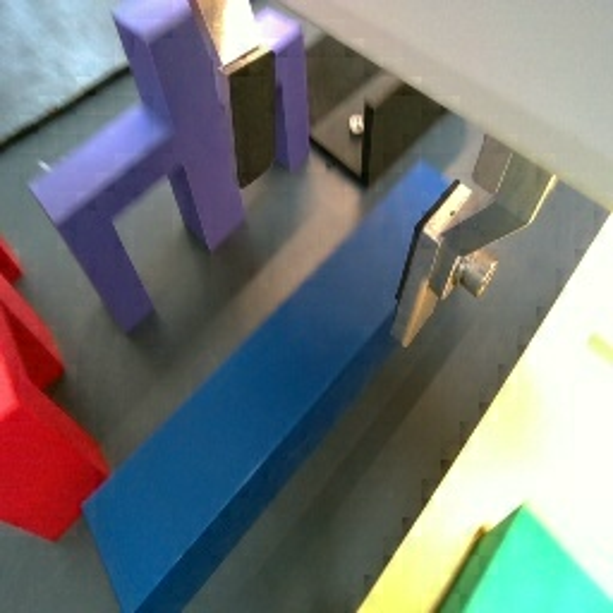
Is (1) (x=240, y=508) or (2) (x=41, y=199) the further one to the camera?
(2) (x=41, y=199)

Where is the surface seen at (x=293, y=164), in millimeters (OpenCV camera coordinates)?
(-4, -76, 262)

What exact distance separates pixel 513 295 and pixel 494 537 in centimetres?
14.1

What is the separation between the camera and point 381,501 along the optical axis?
0.539 feet

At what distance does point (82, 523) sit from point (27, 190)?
204mm

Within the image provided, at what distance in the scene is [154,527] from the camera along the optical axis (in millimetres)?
131

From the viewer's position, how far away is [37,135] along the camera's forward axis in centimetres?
30.5

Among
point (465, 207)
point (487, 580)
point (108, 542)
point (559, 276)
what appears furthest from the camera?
point (559, 276)

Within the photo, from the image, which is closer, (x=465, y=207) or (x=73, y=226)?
(x=465, y=207)

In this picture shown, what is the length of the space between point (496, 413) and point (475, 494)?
0.02 metres

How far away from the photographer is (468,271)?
0.11 metres

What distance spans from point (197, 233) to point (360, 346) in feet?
0.42

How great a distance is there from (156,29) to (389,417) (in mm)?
167

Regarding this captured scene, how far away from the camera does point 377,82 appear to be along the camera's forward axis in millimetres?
296

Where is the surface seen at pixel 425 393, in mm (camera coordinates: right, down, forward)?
(62, 31, 185)

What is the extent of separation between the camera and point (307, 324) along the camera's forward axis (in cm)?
16.3

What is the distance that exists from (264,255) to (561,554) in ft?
0.60

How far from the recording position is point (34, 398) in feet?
0.45

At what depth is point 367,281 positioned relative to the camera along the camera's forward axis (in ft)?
0.56

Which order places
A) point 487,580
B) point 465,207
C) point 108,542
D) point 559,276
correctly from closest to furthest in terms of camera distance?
1. point 487,580
2. point 465,207
3. point 108,542
4. point 559,276

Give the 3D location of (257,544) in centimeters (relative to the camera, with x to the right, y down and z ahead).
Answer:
(-1.8, 7.6, 16.0)

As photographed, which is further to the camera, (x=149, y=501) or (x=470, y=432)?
(x=470, y=432)

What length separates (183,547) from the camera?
0.13 m
